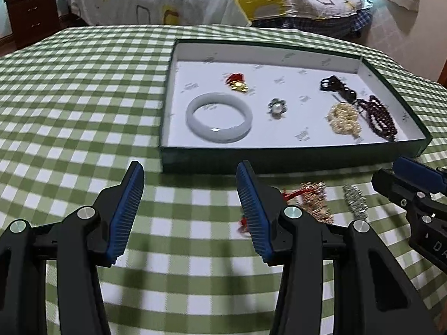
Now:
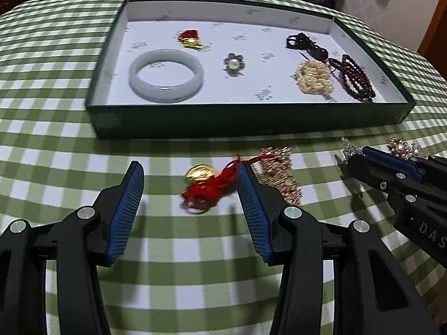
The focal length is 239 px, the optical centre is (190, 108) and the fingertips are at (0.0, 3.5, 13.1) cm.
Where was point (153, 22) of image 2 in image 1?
[200, 63]
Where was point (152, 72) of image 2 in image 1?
[207, 114]
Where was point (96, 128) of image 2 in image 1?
[165, 164]
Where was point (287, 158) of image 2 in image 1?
[322, 190]
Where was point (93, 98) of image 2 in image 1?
[162, 138]
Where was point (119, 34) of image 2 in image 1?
[173, 75]
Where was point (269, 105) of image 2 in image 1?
[308, 148]
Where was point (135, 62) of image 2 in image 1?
[191, 104]
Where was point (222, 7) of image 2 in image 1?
[263, 50]
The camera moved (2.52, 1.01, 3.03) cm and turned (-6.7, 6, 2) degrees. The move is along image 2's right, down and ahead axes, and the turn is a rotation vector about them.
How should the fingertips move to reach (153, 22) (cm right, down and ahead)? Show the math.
Same point in image 1: (200, 63)
Lens distortion: too large to triangulate
Depth by eye ≈ 29.5 cm
Right of the camera ≈ -4.9 cm
Down from the camera ≈ -11.2 cm
Offset = (right, down, depth) - fingertips = (-4.9, -11.2, 29.5) - (0.0, 3.5, 13.1) = (-4.9, -14.7, 16.4) cm
Would closing now pinch that exact spot? no
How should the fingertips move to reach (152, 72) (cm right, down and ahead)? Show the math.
Same point in image 1: (207, 114)
Lens distortion: small
Without the rotation = (207, 114) rotated by (6.7, -6, -2) degrees = (182, 86)
Disparity in x = 182 - 152 = 30 px
Pixels from centre = 182 - 190 = -8 px
Depth = (focal length · move right - pixels from centre · move ahead) / disparity = (239 · 2.52 - (-8) · 3.03) / 30 = (602.28 - (-24.24)) / 30 = 626.52 / 30 = 20.9 cm
Right of the camera = (x - centre x) · depth / focal length = (152 - 190) · 20.9 / 239 = -3.3 cm
Down from the camera = (y - centre y) · depth / focal length = (72 - 108) · 20.9 / 239 = -3.1 cm
Offset = (right, down, depth) - fingertips = (-3.3, -3.1, 20.9) - (0.0, 3.5, 13.1) = (-3.3, -6.6, 7.8) cm
Would closing now pinch that exact spot? no
